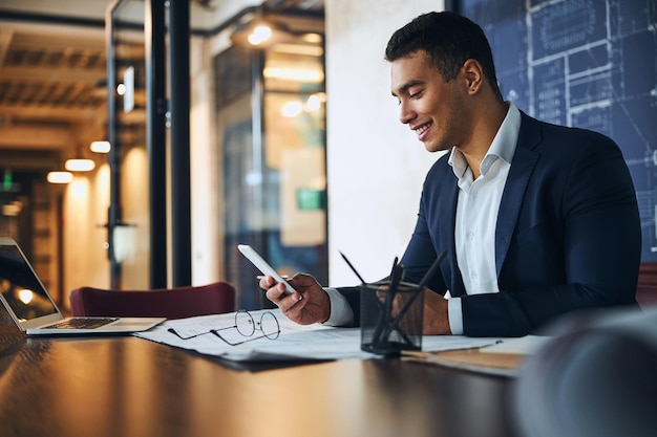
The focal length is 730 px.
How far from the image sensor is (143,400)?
2.92 ft

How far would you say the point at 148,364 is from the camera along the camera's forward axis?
3.96 feet

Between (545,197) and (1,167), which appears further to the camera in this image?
(1,167)

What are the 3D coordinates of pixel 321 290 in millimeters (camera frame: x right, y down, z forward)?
(-15, 164, 1660)

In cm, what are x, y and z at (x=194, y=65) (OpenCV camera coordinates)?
(-152, -174, 832)

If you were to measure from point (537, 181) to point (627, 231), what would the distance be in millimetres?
243

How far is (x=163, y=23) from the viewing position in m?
4.11

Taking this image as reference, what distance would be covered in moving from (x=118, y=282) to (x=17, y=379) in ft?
12.4

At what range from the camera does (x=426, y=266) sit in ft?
6.91

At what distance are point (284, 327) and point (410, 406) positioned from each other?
869 mm

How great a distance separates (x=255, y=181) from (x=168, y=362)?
7.00 metres

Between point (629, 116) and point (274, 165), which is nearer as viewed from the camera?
point (629, 116)

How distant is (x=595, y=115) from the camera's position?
267 cm

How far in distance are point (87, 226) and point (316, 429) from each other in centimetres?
1259

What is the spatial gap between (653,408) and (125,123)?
15.2 feet

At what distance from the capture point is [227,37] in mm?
7688

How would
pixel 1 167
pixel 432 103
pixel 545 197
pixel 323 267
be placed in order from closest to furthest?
1. pixel 545 197
2. pixel 432 103
3. pixel 323 267
4. pixel 1 167

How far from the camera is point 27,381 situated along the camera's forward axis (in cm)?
106

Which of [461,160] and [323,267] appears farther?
[323,267]

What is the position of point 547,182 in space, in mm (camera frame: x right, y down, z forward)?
(520, -85, 1741)

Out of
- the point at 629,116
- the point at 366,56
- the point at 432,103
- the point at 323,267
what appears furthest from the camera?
the point at 323,267

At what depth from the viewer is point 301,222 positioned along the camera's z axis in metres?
8.60

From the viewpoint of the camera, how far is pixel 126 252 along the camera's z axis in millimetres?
4602
